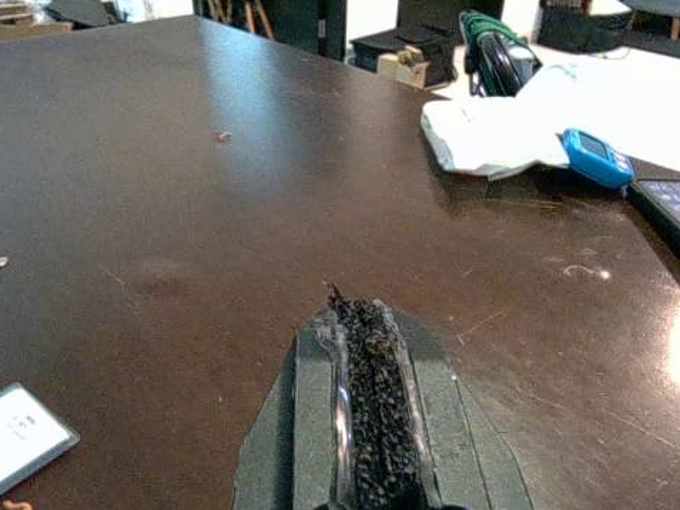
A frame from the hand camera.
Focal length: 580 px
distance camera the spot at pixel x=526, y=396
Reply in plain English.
The spot at pixel x=526, y=396 sits 0.279 m from the camera.

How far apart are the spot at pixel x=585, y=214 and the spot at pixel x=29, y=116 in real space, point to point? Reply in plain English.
The straight-line distance between the spot at pixel x=585, y=214 and the spot at pixel x=29, y=116 is 0.549 m.

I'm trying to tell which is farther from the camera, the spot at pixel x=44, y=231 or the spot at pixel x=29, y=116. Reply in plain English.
From the camera's viewpoint, the farther of the spot at pixel x=44, y=231 and the spot at pixel x=29, y=116 is the spot at pixel x=29, y=116.

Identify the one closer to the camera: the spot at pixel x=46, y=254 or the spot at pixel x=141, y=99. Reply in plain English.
Depth-wise, of the spot at pixel x=46, y=254 and the spot at pixel x=141, y=99, the nearer is the spot at pixel x=46, y=254.

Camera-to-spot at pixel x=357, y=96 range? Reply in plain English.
Looking through the camera, the spot at pixel x=357, y=96 is about 0.658 m away.

